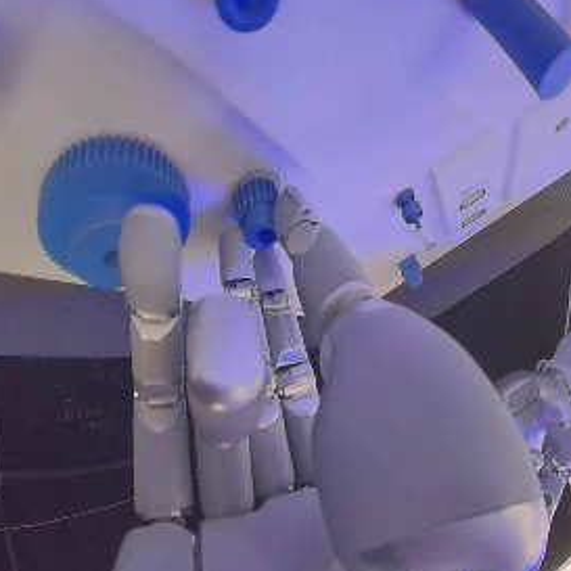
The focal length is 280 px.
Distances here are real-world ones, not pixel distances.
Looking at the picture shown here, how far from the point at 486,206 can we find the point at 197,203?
22.6cm

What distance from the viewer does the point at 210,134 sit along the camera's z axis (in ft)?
0.329

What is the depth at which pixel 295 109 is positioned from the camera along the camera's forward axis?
0.090 metres

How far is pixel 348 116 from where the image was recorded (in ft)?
0.328

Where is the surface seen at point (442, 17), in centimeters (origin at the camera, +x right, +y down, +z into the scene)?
(4.6, -7.2, 6.7)

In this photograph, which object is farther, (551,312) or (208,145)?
(551,312)

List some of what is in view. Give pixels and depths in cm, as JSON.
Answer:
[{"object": "big gear", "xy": [111, 201], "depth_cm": 9.1}, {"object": "small gear", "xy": [252, 206], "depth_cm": 12.2}]

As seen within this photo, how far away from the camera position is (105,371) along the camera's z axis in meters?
0.610

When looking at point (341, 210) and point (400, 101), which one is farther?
point (341, 210)

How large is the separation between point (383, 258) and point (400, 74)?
6.73 inches

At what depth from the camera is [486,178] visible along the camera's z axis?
0.164m

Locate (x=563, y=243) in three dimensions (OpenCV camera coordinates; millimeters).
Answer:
(735, -113, 510)

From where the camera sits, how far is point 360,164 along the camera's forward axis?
5.32 inches

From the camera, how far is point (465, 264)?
0.364m

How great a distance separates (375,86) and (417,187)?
0.311ft

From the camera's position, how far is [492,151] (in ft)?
0.475

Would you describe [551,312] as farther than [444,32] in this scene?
Yes

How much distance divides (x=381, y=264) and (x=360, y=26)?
0.664 ft
